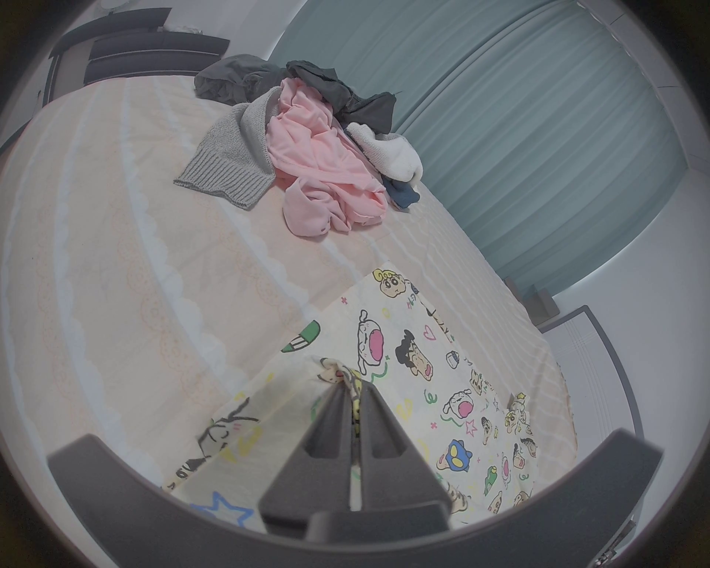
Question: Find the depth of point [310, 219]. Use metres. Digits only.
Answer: 0.19

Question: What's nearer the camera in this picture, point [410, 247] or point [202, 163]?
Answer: point [202, 163]

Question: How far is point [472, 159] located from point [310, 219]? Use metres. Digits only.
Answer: 1.37

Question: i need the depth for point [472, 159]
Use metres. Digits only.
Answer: 1.00

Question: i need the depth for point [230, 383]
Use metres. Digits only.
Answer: 0.09

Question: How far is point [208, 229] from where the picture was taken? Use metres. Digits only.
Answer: 0.13

